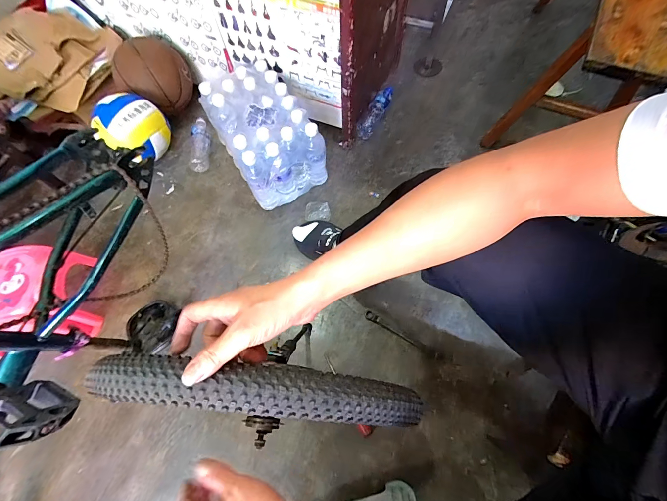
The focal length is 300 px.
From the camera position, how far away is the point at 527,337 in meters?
0.378

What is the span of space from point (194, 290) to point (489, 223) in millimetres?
783

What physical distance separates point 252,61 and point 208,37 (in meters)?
0.153

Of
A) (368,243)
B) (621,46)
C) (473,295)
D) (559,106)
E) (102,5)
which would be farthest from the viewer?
(102,5)

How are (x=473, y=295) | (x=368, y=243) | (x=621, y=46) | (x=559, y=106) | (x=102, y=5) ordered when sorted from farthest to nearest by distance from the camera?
1. (x=102, y=5)
2. (x=559, y=106)
3. (x=621, y=46)
4. (x=473, y=295)
5. (x=368, y=243)

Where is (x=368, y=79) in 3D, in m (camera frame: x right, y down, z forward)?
(0.123, -0.600, 1.055)

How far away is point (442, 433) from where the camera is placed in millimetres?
683

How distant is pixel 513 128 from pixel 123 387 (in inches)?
44.79

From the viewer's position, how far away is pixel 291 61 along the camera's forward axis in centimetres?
88.0

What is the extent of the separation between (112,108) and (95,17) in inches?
19.33

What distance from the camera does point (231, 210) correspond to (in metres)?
0.946

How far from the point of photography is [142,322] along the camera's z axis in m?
0.789

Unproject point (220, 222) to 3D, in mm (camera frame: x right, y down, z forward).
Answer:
(-351, -88, 930)

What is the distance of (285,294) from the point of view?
0.963 ft

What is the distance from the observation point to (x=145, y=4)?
36.17 inches

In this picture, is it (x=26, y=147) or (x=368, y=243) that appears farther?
(x=26, y=147)

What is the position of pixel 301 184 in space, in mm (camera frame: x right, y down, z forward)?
(-103, -208, 953)

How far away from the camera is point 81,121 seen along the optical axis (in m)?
1.083

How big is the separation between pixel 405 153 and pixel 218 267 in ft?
2.272

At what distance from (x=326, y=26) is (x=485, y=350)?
2.921 ft

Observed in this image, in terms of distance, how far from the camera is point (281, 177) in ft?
2.751

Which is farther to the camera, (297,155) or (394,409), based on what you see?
(297,155)
